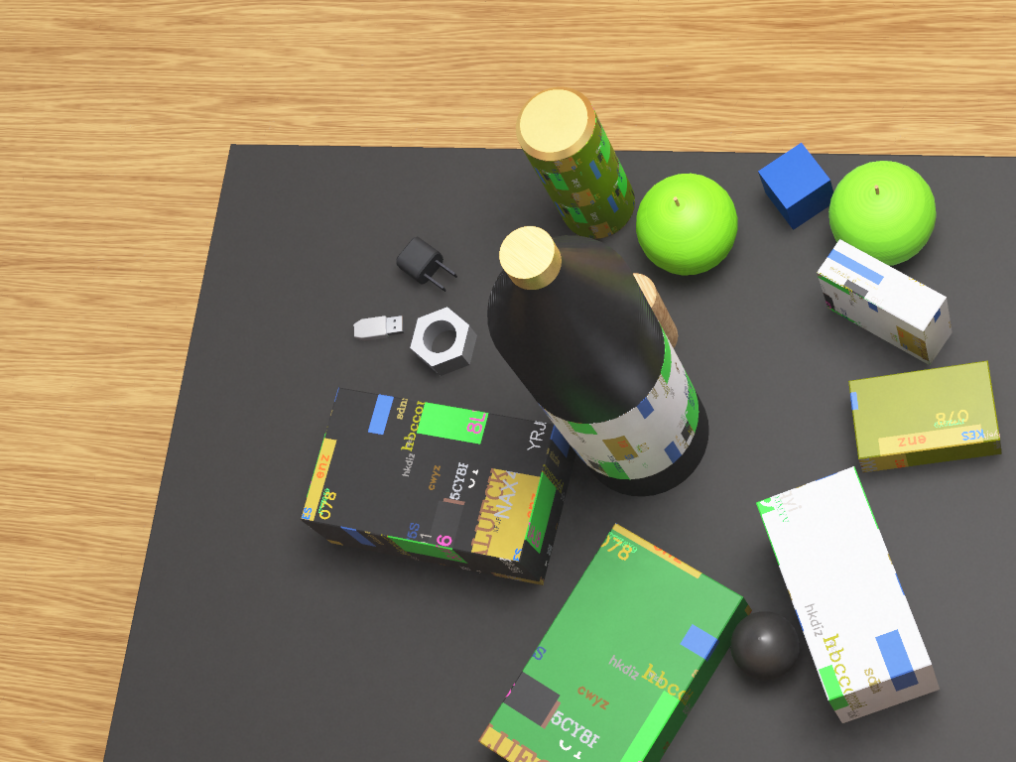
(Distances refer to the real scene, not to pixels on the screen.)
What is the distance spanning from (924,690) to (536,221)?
429 millimetres

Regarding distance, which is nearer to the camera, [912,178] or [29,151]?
[912,178]

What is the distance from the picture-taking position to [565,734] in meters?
1.217

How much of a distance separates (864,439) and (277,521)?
0.411m

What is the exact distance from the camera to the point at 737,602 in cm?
121.6

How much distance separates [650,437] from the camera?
3.938 ft

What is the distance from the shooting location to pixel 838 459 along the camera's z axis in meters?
1.269

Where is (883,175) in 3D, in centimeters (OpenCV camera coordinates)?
(24.3, -13.3, 126.0)

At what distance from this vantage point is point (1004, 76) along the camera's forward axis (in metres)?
2.064

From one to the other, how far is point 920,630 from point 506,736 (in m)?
0.267

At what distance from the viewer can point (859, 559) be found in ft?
3.817

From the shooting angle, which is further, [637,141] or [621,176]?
[637,141]

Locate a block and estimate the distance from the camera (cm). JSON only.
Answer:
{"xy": [797, 186], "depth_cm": 130.3}

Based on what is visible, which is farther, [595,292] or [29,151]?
[29,151]

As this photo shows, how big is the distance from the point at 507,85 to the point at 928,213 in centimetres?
102.5

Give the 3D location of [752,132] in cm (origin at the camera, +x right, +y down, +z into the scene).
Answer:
(26.6, -27.0, 212.0)

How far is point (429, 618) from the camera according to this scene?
1.307 meters

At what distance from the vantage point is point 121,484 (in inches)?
85.88
